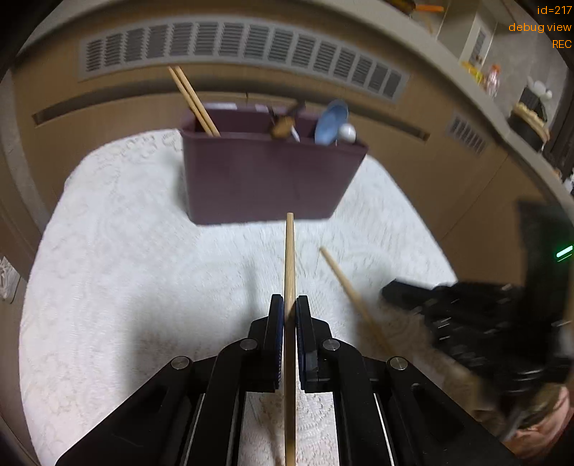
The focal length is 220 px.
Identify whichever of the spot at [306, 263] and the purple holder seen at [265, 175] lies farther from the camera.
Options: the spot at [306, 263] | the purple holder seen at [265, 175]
the spot at [306, 263]
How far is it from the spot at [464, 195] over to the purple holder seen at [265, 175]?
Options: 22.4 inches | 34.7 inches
34.7 inches
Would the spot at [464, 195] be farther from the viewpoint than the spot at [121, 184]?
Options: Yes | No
Yes
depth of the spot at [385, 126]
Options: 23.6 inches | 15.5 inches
15.5 inches
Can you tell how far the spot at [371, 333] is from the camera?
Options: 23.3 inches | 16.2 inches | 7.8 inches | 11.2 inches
7.8 inches
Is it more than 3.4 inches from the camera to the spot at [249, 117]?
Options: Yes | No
Yes
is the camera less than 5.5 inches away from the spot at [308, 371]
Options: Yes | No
Yes
